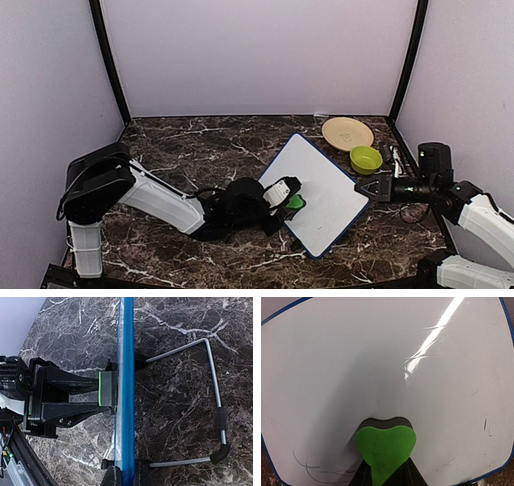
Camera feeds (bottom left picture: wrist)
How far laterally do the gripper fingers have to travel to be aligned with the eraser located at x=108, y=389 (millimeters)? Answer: left by 20
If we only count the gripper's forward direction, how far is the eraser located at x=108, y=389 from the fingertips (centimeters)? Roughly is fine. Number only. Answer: 14
